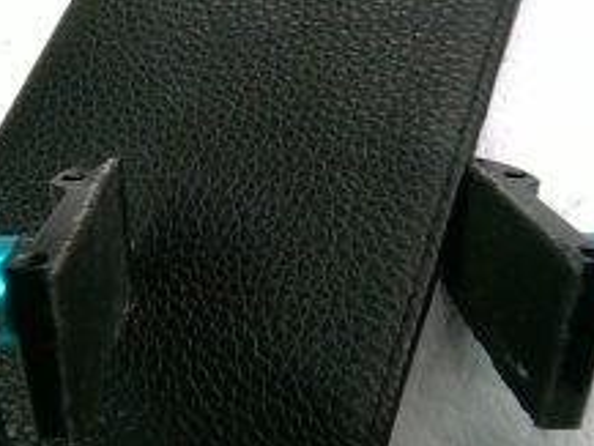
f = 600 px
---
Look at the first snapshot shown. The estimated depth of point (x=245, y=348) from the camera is 9.0 cm.
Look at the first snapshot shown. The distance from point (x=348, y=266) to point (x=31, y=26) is 11.8 cm.
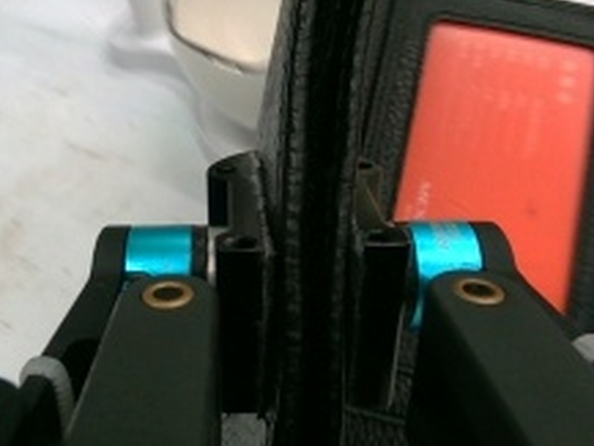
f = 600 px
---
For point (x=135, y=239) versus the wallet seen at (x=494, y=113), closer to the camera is point (x=135, y=239).
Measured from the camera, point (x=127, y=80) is 35.5 cm away.
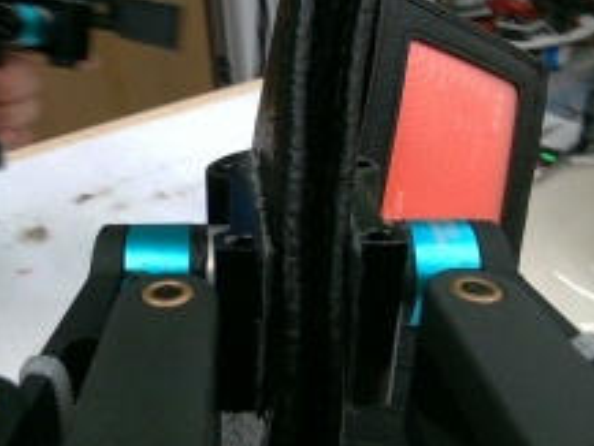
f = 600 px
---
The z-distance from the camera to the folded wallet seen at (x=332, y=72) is 9.0 cm.
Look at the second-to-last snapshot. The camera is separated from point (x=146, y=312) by 7.1 cm.
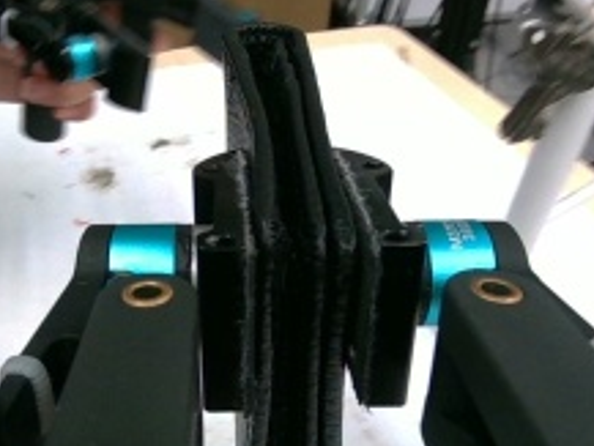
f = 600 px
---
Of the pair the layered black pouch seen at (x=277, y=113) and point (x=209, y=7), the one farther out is point (x=209, y=7).
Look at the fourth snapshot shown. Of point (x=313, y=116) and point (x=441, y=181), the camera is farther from point (x=441, y=181).
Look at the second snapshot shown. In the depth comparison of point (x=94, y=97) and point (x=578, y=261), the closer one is point (x=578, y=261).
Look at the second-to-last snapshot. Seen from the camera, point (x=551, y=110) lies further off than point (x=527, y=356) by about 232.5 cm.
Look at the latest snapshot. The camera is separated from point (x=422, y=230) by 8.8 cm.
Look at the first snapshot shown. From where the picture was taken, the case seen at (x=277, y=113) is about 10.4 cm away.
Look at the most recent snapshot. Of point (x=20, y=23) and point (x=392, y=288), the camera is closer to point (x=392, y=288).
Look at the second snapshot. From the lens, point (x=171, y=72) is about 35.2 cm away.
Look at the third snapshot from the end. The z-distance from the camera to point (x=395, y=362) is 9.3 cm.
